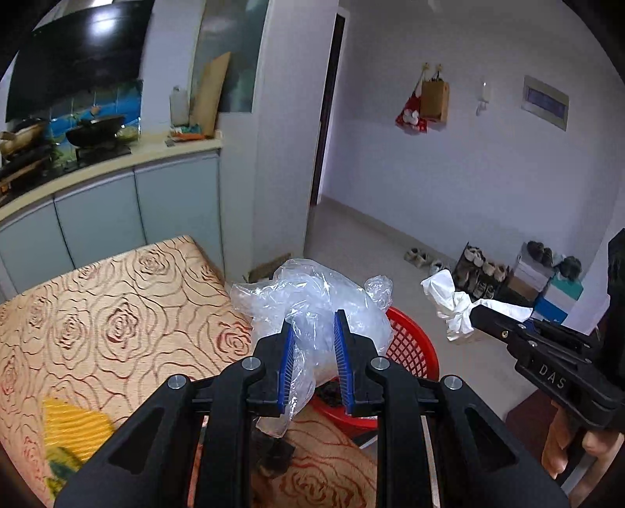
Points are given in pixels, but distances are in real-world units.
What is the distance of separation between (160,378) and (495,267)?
183.6 centimetres

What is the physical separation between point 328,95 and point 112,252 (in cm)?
207.2

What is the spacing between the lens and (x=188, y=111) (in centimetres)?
103.5

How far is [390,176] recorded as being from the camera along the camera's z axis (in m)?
1.88

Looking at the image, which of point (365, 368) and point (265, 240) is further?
point (265, 240)

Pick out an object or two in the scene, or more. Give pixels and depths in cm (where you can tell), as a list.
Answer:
- red mesh basket [413, 347]
- kitchen counter [116, 164]: 61.0 cm
- rose-patterned cloth [116, 312]: 24.9 cm
- crumpled clear plastic bag [312, 293]

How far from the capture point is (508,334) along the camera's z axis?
0.12 m

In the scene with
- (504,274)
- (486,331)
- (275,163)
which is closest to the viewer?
(486,331)

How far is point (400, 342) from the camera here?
343mm

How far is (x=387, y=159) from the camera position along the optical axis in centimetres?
182.6

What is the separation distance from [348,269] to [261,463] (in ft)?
4.84

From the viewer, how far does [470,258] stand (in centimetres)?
142.7

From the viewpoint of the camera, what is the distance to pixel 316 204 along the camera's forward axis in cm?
243.0

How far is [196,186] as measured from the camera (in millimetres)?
912

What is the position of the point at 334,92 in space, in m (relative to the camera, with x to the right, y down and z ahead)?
(0.210, -1.578, 1.876)

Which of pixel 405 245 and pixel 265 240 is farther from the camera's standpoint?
pixel 405 245

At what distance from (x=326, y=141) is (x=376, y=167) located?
0.58 m

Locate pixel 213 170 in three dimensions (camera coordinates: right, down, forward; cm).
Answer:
(-42.9, -38.9, 93.3)
